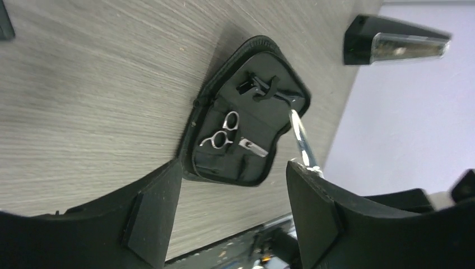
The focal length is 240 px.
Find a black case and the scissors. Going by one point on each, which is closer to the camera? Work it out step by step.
Black case: pixel (228, 165), depth ≈ 34.4 cm
Scissors: pixel (222, 133), depth ≈ 30.9 cm
Depths: 30.9 < 34.4
Closer to the camera: scissors
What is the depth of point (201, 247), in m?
0.373
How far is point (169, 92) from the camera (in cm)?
24.1
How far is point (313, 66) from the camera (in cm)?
49.0
